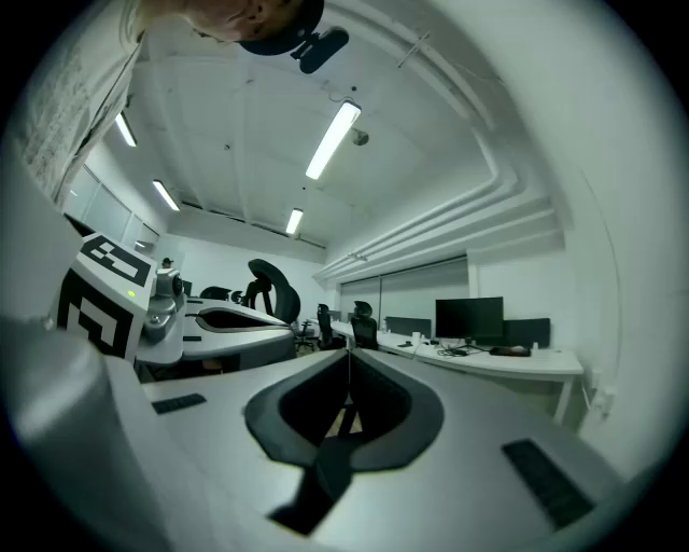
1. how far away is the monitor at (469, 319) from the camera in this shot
approx. 1199 millimetres
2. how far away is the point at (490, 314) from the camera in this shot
approx. 1101 millimetres
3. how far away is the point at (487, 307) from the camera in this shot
approx. 1125 millimetres
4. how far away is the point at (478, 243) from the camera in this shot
approx. 1438 millimetres
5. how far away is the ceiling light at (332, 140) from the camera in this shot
approx. 1442 millimetres
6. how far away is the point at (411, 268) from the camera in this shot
approx. 2442 millimetres
